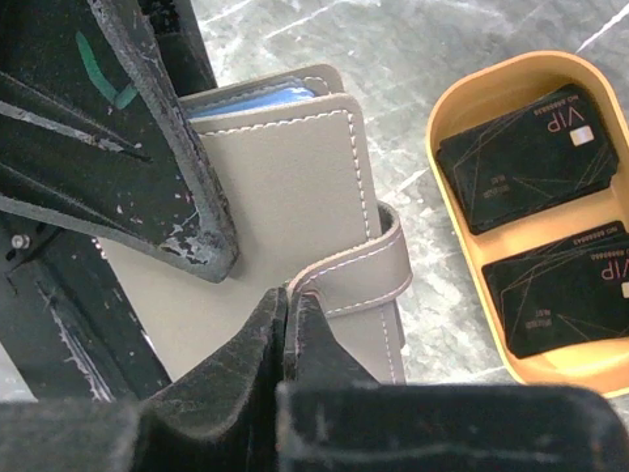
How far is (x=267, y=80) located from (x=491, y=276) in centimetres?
25.1

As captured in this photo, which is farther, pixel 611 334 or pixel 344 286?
pixel 611 334

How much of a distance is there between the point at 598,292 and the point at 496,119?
0.12 metres

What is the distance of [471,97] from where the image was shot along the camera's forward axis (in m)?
0.33

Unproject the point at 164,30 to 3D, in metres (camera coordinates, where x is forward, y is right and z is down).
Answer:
(0.137, -0.037, -0.050)

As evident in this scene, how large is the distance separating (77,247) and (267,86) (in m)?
0.34

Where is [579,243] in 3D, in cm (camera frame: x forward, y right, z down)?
(33.6, 15.8, 0.5)

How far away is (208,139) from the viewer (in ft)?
0.43

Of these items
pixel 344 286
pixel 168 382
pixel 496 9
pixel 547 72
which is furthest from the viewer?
pixel 168 382

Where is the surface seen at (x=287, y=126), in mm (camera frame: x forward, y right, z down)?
(130, -6, -25)

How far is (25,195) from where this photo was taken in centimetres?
13.2

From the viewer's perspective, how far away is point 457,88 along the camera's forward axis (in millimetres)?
318

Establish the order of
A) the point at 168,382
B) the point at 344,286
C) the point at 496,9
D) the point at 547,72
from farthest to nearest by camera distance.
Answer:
the point at 168,382 → the point at 496,9 → the point at 547,72 → the point at 344,286

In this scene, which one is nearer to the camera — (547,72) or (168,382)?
(547,72)

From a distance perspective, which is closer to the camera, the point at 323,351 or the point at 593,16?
the point at 323,351

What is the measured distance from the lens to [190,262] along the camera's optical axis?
142 mm

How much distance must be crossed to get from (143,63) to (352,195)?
2.20 inches

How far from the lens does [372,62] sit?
0.38 metres

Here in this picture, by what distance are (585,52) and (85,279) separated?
1.242 ft

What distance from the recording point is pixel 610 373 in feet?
1.07

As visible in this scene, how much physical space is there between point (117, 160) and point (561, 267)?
28.6 centimetres

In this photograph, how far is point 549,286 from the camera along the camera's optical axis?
33.9 cm

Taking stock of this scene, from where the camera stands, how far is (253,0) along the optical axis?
0.40 meters
